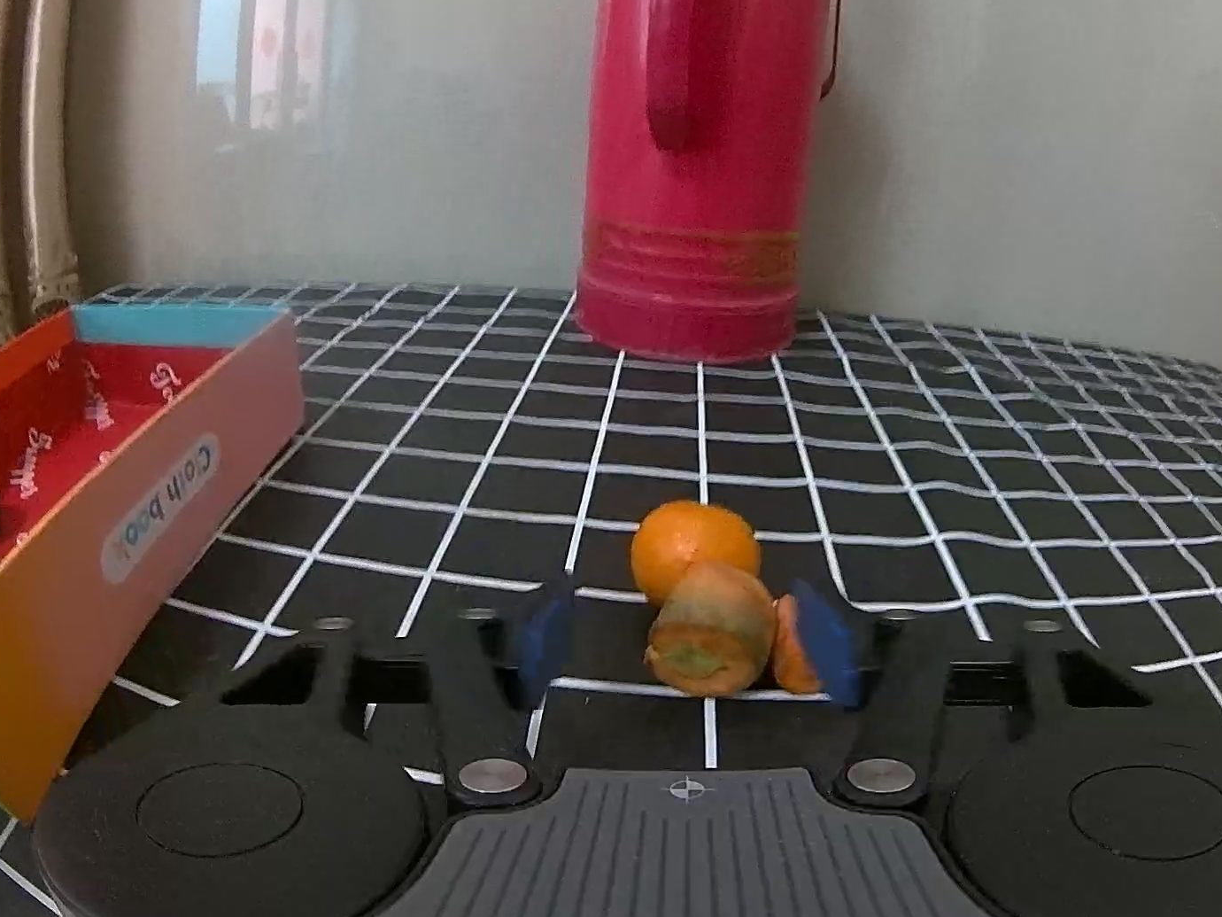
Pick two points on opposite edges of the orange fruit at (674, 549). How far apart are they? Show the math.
Actual size ~ 3.6 cm
Edge pixels: (631, 563), (750, 527)
Size in the image = sqrt((750 - 631)**2 + (563 - 527)**2) = 124 px
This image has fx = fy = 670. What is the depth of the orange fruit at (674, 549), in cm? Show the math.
Depth = focal length * actual size / size in the image = 670 * 3.6 / 124 = 19.5 cm
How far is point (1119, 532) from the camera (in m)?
0.26
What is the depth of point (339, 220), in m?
0.48
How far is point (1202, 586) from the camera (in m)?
0.22
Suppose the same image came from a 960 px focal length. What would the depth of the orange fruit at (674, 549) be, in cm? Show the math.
Depth = focal length * actual size / size in the image = 960 * 3.6 / 124 = 27.9 cm
